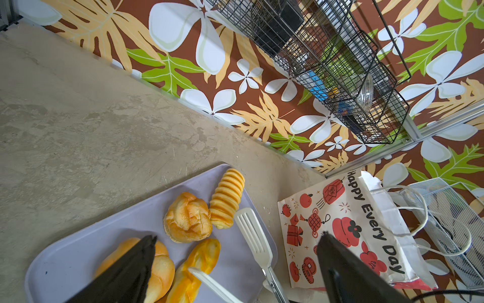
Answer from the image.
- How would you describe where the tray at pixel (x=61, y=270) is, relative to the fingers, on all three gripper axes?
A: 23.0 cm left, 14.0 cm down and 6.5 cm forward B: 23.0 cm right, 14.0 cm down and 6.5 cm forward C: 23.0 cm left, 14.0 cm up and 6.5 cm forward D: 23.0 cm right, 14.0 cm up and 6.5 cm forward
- A
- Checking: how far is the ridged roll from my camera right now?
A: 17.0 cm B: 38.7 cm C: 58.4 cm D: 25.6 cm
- B
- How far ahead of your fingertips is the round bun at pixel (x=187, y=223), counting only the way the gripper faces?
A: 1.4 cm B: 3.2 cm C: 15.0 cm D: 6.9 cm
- C
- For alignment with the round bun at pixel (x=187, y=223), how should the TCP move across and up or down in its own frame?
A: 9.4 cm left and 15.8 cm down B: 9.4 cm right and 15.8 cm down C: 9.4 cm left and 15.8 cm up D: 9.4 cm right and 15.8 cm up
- A
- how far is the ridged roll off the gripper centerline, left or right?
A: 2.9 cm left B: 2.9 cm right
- A
